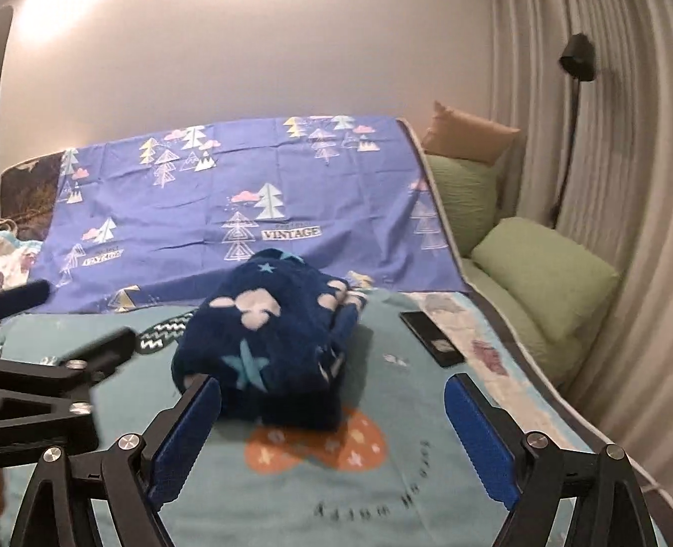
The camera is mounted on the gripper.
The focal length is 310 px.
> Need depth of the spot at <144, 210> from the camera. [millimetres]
850 millimetres.
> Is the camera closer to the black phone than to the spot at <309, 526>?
No.
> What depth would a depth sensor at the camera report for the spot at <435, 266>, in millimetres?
882 millimetres.
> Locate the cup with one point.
Not in the image.
